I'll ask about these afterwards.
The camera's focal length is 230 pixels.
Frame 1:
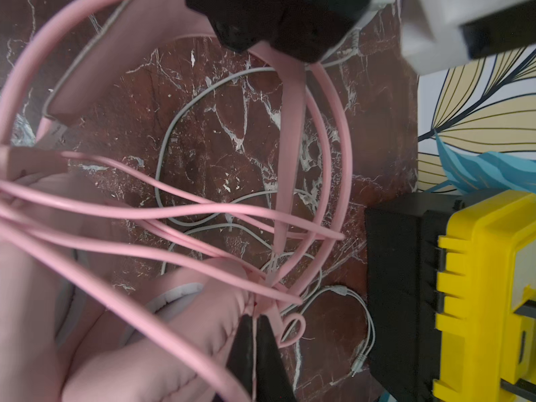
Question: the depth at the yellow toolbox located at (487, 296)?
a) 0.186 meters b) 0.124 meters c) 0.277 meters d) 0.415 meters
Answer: c)

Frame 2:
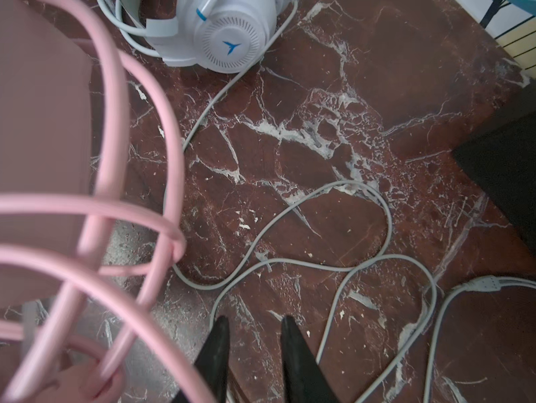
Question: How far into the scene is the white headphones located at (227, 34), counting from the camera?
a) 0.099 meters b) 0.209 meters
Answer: b)

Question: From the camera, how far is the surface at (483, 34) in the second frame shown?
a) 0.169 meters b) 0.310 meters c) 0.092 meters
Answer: b)

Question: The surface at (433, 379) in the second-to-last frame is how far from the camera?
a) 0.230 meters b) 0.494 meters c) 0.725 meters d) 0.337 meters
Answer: d)

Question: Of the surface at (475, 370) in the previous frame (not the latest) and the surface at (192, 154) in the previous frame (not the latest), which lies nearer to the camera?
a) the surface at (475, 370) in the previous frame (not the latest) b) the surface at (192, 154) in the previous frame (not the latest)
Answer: b)

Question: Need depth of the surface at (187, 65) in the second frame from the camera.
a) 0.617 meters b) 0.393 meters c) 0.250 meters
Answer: c)

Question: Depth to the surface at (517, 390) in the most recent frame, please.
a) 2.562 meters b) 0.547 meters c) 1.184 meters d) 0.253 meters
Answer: d)

